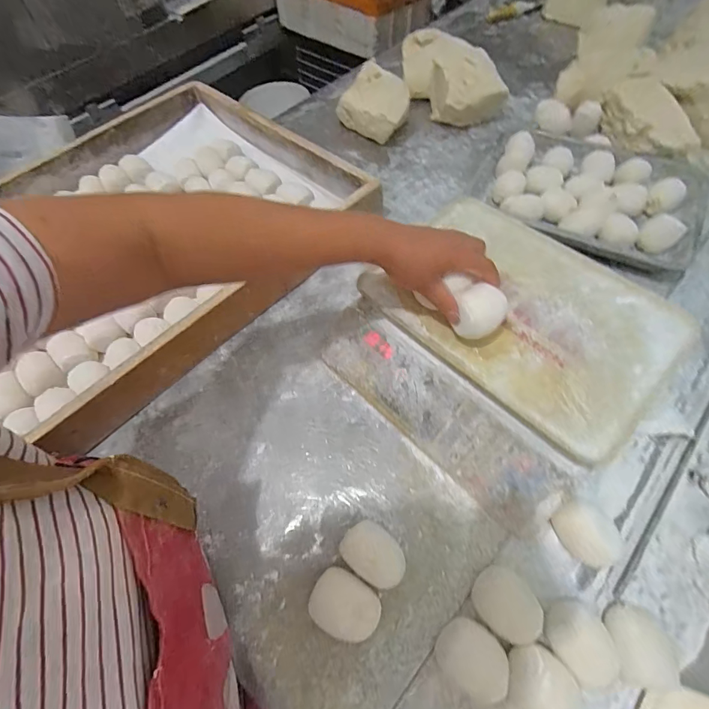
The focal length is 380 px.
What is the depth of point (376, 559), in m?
0.377
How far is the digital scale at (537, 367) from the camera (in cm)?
48.1
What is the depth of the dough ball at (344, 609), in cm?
38.1
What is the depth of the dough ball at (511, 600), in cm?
37.7
